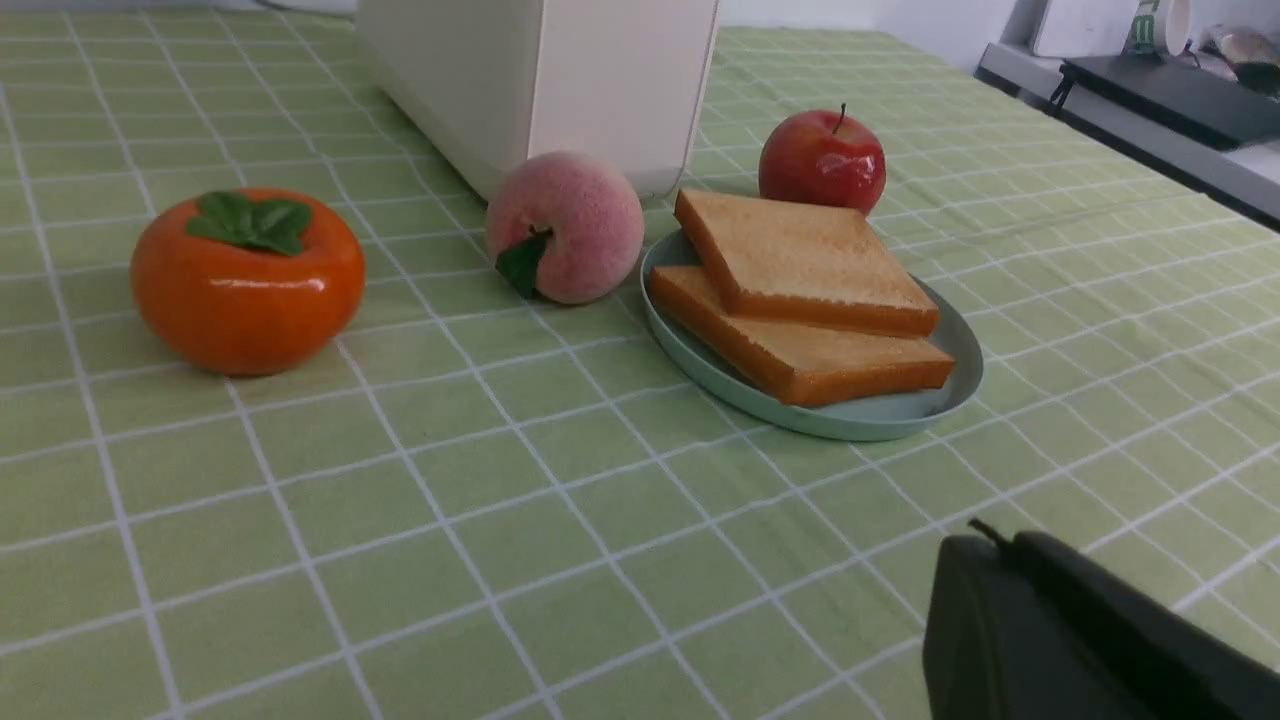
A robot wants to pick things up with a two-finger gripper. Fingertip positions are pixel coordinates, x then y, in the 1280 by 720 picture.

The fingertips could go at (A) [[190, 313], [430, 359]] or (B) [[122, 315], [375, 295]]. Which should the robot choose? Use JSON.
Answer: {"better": "B", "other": "finger_hits_object"}

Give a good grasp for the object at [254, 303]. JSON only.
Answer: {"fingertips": [[121, 291], [373, 292]]}

